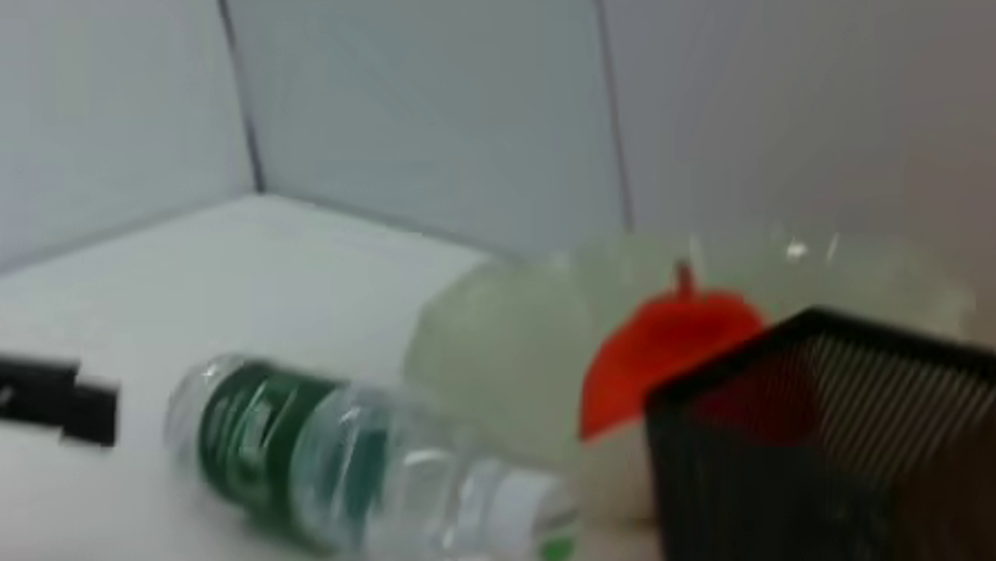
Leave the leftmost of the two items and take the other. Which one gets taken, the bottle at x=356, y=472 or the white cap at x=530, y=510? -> the white cap
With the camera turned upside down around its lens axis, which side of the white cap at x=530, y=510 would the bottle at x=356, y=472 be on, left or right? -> right
